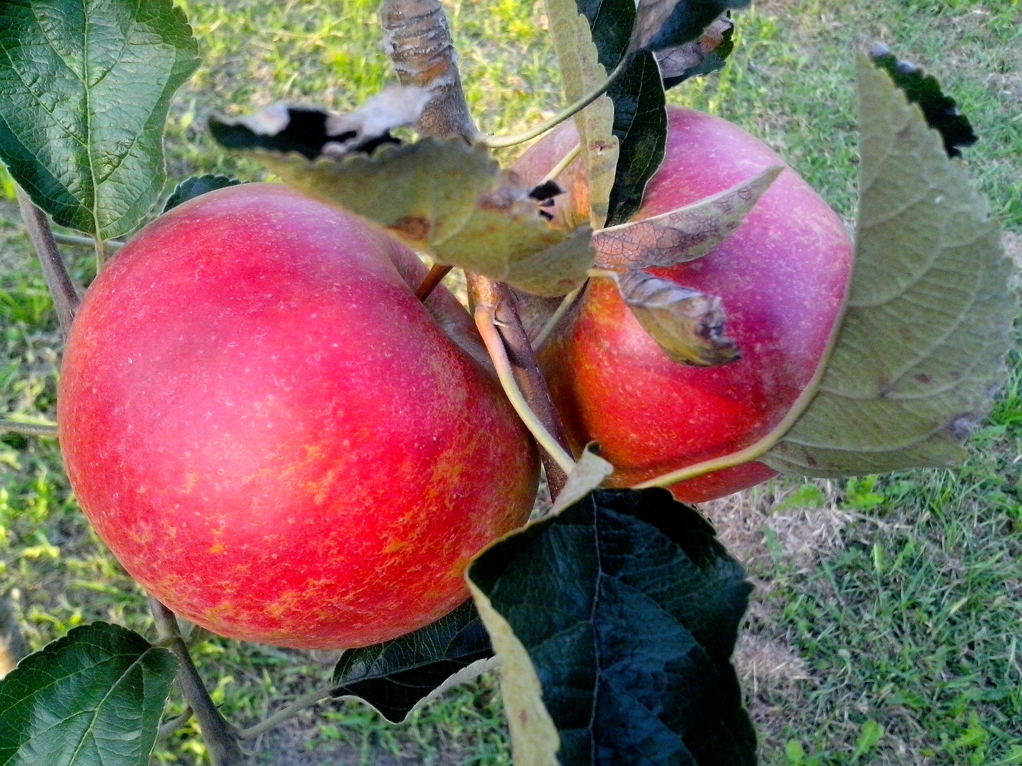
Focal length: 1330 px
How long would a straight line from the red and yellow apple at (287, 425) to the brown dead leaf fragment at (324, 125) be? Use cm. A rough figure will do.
Somewhere around 6 cm.
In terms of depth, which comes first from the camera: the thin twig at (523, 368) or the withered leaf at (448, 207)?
The withered leaf is closer to the camera.
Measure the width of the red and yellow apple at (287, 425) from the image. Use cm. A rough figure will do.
Close to 8 cm.
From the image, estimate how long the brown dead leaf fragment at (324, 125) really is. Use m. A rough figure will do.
Estimated 0.03 m.
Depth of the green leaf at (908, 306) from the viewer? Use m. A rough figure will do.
Estimated at 0.21 m.
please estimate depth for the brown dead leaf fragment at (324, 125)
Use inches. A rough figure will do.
Its depth is about 8 in.
